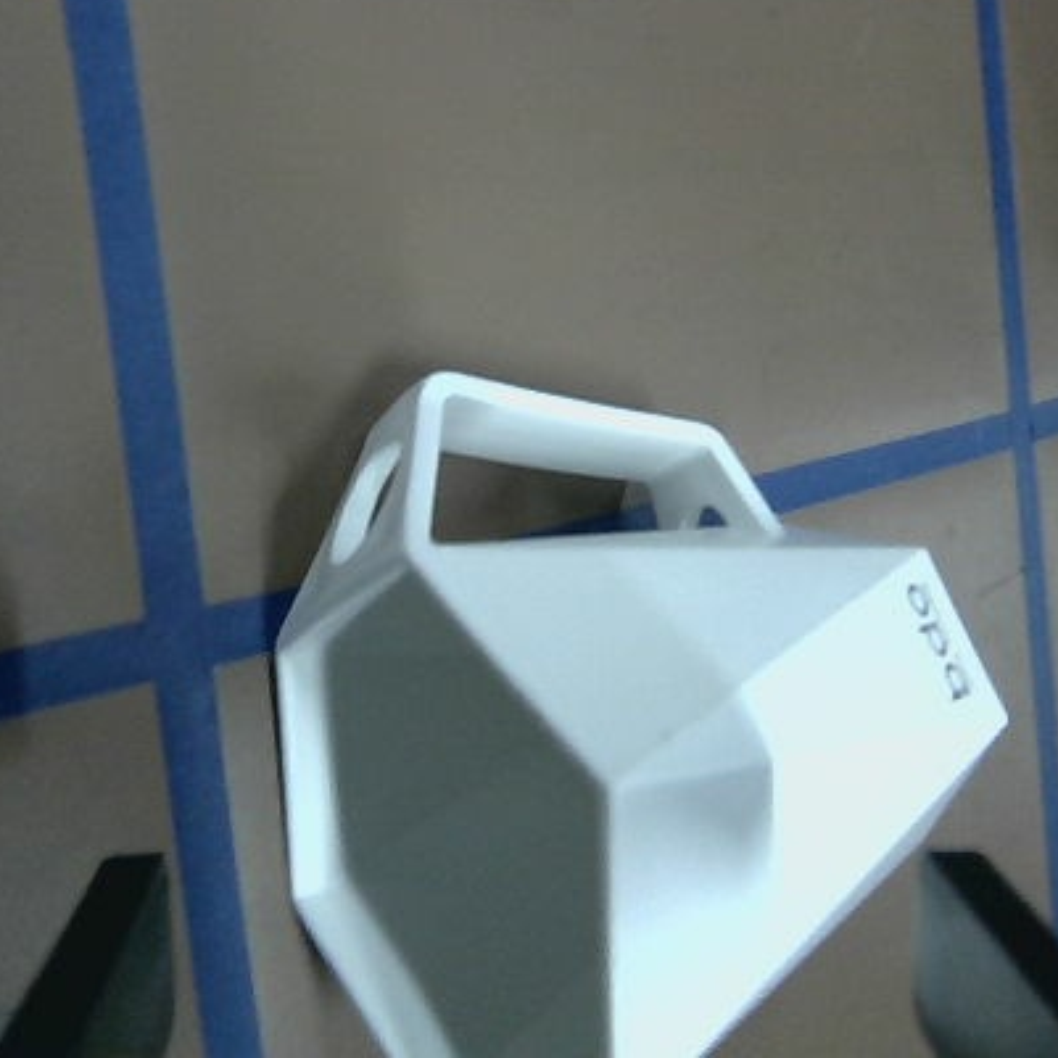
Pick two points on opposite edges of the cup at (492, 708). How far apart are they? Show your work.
True span ≈ 9.7 cm
Edges: (300, 597), (847, 915)
Span in the image = √((847 − 300)² + (915 − 597)²) = 633 px
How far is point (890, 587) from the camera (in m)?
0.202
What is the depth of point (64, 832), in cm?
18.9
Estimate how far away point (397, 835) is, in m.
0.181
